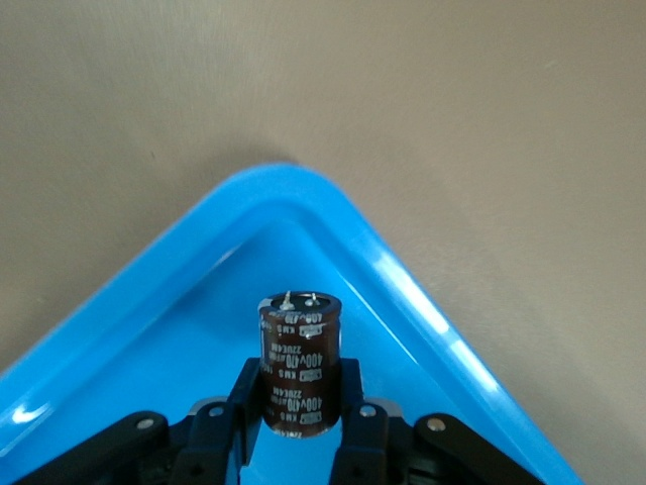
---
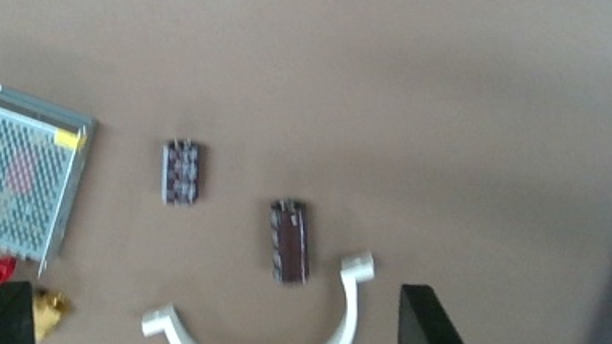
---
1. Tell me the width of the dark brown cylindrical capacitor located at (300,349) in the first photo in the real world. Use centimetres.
2.9 cm.
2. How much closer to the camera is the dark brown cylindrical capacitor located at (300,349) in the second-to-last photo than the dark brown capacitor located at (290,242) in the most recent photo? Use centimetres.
35.7 cm.
